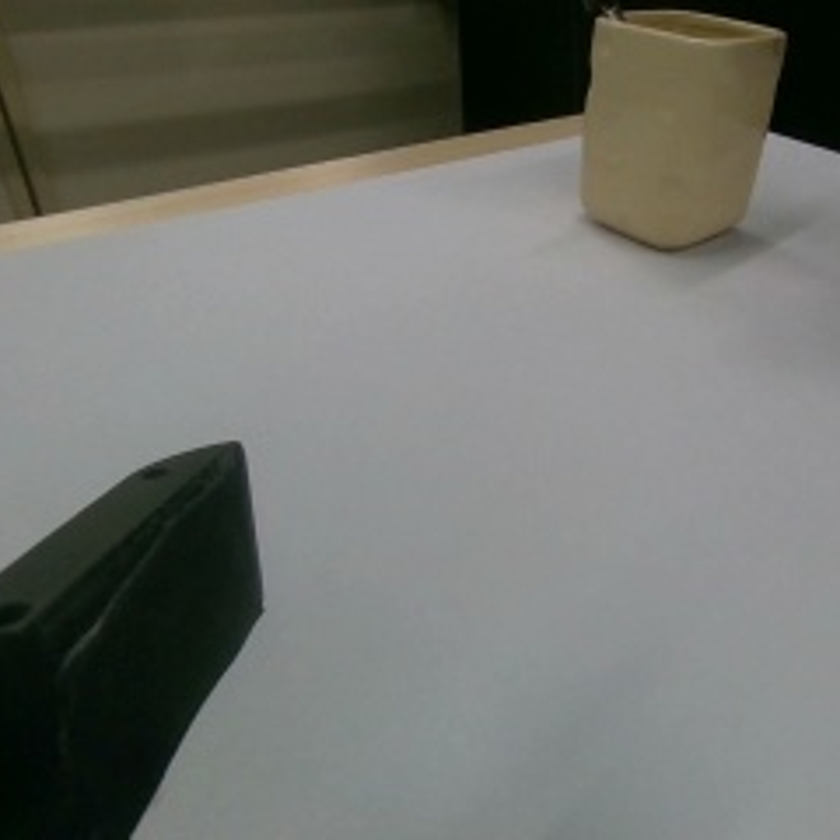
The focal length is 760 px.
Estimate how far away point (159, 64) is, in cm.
133.6
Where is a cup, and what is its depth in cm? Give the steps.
Pixel: (680, 120)
Edge pixels: (587, 112), (762, 147)
Size in pixels = √((762 - 587)² + (147 - 112)²) = 178 px
True size ≈ 9.8 cm
Depth = focal length · true size / size in pixels = 760 · 9.8 / 178 = 41.8 cm
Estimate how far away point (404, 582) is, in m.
0.220
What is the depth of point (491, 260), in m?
0.404
